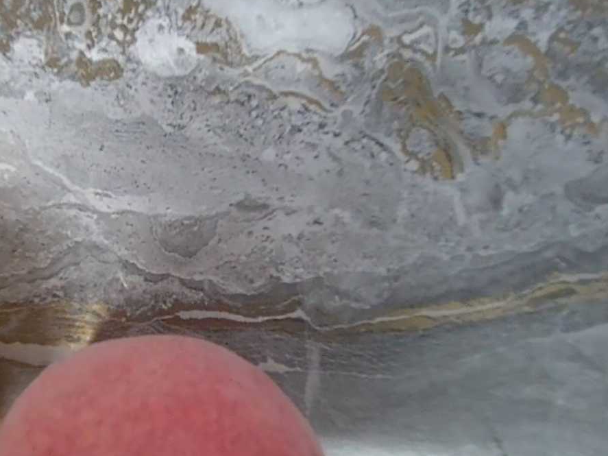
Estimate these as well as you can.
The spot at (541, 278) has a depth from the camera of 14 centimeters.
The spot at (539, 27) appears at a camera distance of 13 centimeters.
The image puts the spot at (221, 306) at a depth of 13 centimeters.
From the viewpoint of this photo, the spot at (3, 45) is 11 centimeters away.
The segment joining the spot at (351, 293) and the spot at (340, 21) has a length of 7 centimeters.
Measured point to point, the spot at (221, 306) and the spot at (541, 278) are 8 centimeters apart.
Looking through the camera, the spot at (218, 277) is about 13 centimeters away.
